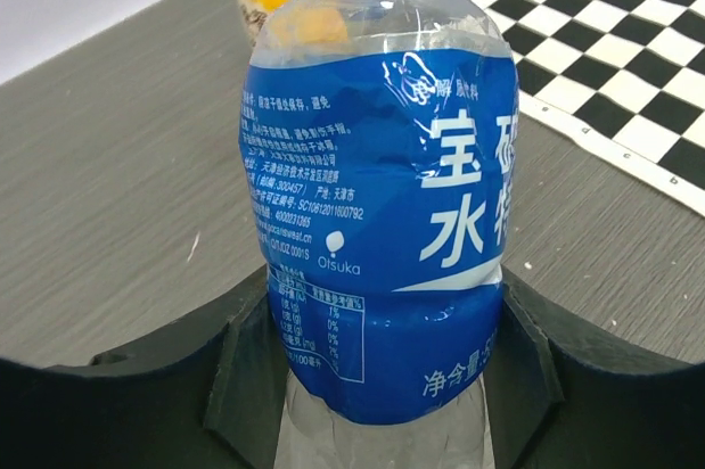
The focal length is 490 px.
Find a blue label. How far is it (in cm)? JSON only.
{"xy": [377, 133], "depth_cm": 8.1}
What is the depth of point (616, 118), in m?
0.392
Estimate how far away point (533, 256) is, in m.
0.332
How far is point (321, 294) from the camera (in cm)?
9.2
